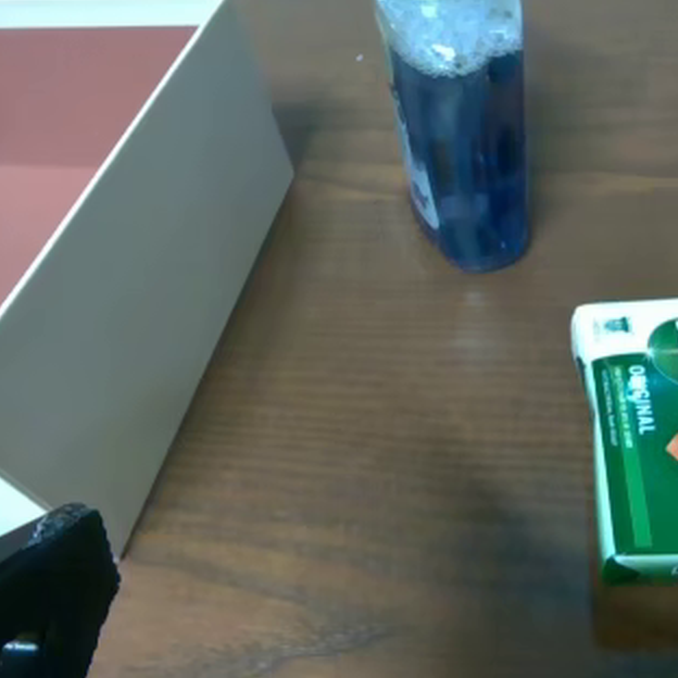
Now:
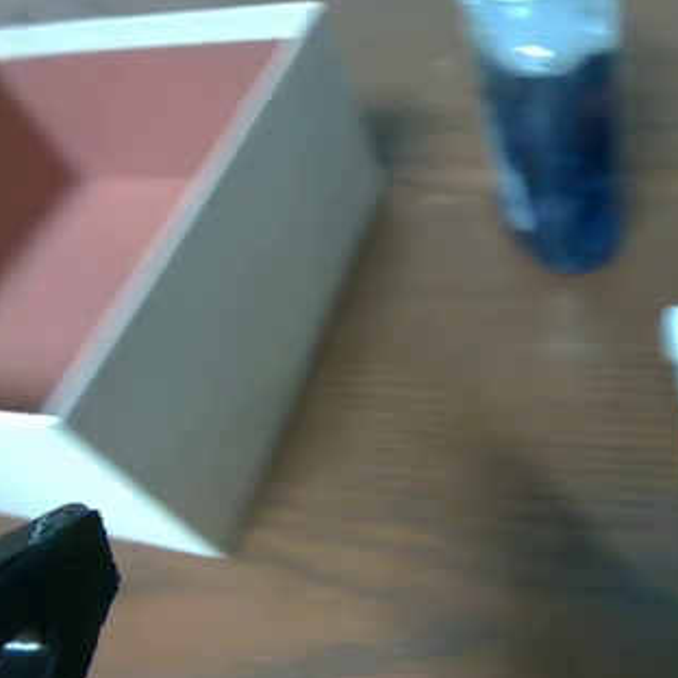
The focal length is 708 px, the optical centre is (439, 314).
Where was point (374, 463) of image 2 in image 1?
[280, 461]
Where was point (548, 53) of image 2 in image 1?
[456, 52]
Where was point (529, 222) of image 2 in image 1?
[437, 220]
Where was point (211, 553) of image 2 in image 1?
hidden
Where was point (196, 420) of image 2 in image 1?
[89, 419]
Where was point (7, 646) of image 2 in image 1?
on the gripper
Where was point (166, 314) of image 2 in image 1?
[55, 308]
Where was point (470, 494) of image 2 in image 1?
[375, 491]
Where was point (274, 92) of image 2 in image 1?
[178, 81]
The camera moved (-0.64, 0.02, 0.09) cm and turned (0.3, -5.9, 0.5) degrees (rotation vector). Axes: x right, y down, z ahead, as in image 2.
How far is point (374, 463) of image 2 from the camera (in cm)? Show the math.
Same point in image 1: (280, 461)
Lens distortion: small
With the camera's turn undone = (280, 461) rotated by (-0.3, 5.9, -0.5) degrees = (356, 463)
Parallax in x = 356 − 374 = -18 px
Pixels from centre = 356 − 439 = -83 px
Depth = (focal length × move right − pixels from centre × move ahead) ÷ parallax = (708 × (-0.64) − (-83) × 0.09) ÷ (-18) = (-453.12 − (-7.47)) ÷ (-18) = -445.65 ÷ (-18) = 24.8 cm
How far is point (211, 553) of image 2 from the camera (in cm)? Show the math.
Same point in image 1: hidden, so can't triangulate
Depth ≈ 22.9 cm
